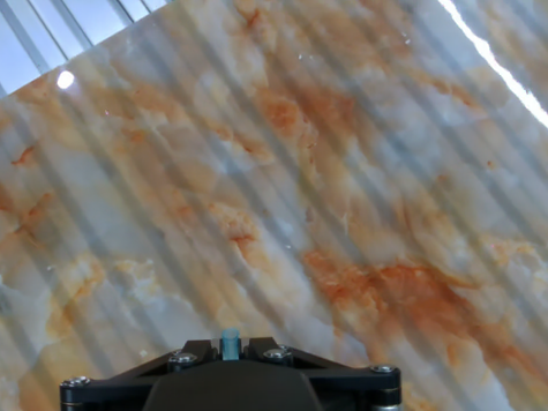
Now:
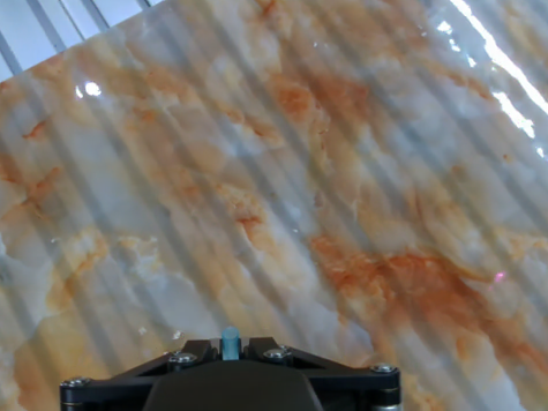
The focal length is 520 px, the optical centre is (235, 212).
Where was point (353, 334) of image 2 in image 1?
[348, 345]
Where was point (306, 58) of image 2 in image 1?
[291, 71]
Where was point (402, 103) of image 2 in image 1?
[387, 114]
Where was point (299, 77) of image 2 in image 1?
[286, 91]
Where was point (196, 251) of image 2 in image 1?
[192, 271]
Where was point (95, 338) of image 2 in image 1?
[97, 363]
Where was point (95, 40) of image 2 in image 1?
[79, 60]
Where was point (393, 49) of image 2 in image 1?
[378, 58]
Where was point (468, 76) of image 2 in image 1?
[452, 83]
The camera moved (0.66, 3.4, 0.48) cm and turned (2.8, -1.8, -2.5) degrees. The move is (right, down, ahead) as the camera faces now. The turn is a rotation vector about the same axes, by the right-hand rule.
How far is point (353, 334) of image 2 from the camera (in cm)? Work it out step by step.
In image 1: (348, 345)
Lens distortion: small
Corrected for the turn = (348, 345) rotated by (-2.8, 1.8, 2.5) degrees = (360, 379)
Parallax in y = 379 - 334 = 45 px
Pixels from centre = 379 - 212 = 167 px
Depth = (focal length · move down - pixels from centre · move ahead) / parallax = (520 · 3.4 - 167 · 0.48) / 45 = (1768 - 80.16) / 45 = 1687.84 / 45 = 37.5 cm
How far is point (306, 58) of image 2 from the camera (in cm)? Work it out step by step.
In image 1: (291, 71)
Lens distortion: small
Corrected for the turn = (291, 71) rotated by (-2.8, 1.8, 2.5) degrees = (312, 100)
Parallax in y = 100 - 58 = 42 px
Pixels from centre = 100 - 212 = -112 px
Depth = (focal length · move down - pixels from centre · move ahead) / parallax = (520 · 3.4 - (-112) · 0.48) / 42 = (1768 - (-53.76)) / 42 = 1821.76 / 42 = 43.4 cm
